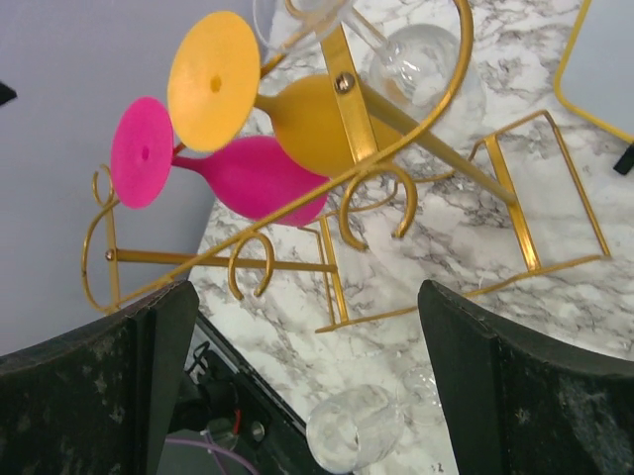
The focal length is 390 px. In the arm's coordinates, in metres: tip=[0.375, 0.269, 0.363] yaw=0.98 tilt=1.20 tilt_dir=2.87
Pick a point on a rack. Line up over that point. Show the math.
Rack: at (347, 109)
Spot straight below the gripper: (520, 311)
Gap right in the image ≈ 0.016 m, ignoring height (the point only appears left of the landing spot because of the viewpoint)
Gap up in the image ≈ 0.075 m
Image right, in the arm's axes = (cos(yaw), sin(yaw)) = (cos(0.98), sin(0.98)) = (0.557, 0.830)
Image up, in the arm's axes = (-sin(yaw), cos(yaw)) = (-0.830, 0.557)
Move = gap right × image right + gap up × image up = 0.016 × (0.557, 0.830) + 0.075 × (-0.830, 0.557) = (-0.053, 0.055) m
Target = tip + move = (0.375, 0.269) + (-0.053, 0.055) = (0.322, 0.324) m
Distance to move = √((-0.053)² + 0.055²) = 0.076 m
Already lined up (within 0.02 m)? 0.076 ≥ 0.02, so no
